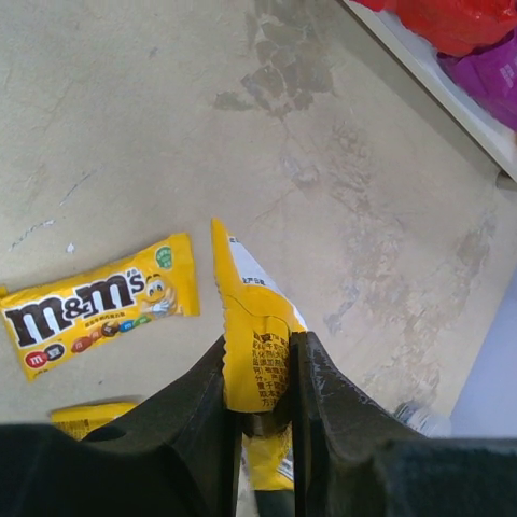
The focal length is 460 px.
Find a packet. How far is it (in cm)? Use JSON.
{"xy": [68, 315], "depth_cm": 28.8}
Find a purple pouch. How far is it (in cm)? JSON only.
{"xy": [515, 75], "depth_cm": 35.4}
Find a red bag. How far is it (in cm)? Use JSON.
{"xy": [461, 26], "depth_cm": 29.6}
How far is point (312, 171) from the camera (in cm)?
40.7
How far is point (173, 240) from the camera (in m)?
0.326
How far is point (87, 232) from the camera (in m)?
0.301
